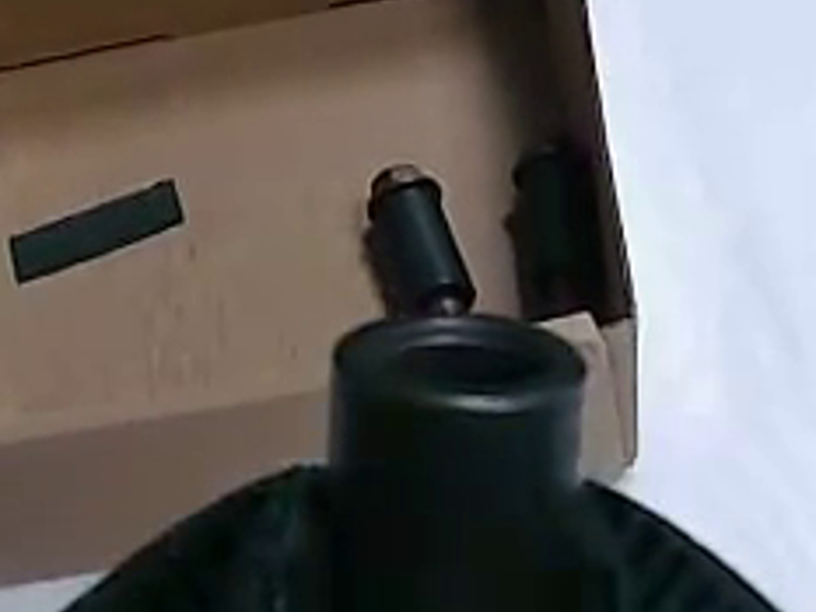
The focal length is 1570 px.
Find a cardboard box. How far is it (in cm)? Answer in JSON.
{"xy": [271, 19], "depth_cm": 50.0}
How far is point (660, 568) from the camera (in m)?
0.124
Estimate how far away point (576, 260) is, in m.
0.407
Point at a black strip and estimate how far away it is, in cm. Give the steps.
Position in the image: (75, 239)
Opposite edges: (15, 262), (175, 202)
Span in the image = sqrt((175 - 15)^2 + (262 - 202)^2) = 171 px
Real span ≈ 4.9 cm
Distance = focal length * real span / span in the image = 1570 * 4.9 / 171 = 45.0 cm
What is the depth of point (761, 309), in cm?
41.3
